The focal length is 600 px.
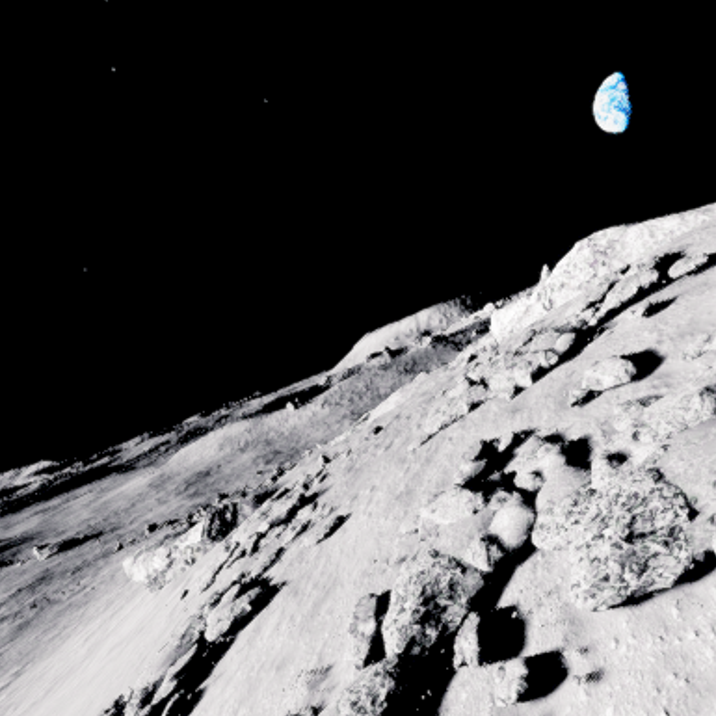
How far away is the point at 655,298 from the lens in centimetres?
1235

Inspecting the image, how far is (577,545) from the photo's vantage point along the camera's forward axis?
6.47 metres

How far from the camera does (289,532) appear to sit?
1721 cm

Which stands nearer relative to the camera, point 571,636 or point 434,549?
point 571,636

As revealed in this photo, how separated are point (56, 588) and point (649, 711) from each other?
262 ft

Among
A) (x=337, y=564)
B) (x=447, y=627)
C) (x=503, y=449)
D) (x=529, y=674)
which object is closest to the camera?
(x=529, y=674)

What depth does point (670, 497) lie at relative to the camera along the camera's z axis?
19.7 feet

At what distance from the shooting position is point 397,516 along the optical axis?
12.3 meters

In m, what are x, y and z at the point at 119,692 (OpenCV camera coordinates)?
(-6.68, 9.68, 17.86)

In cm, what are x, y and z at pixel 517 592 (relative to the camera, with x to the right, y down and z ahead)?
(211, 307, 744)

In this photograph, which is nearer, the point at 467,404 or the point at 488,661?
the point at 488,661

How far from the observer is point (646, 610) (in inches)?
224

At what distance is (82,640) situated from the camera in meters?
36.9

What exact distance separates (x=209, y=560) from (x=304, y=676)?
1960 cm

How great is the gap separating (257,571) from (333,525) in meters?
3.06

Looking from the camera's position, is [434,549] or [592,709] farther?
[434,549]

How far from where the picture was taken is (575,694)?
559cm

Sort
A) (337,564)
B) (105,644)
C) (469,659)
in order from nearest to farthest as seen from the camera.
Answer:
(469,659)
(337,564)
(105,644)

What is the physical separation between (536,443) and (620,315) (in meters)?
5.15

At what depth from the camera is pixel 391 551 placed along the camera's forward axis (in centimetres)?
1104

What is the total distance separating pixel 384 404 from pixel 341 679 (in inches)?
1041

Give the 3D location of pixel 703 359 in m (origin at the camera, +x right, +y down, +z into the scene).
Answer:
(5.25, 0.05, 8.38)

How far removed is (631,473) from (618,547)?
1.27m
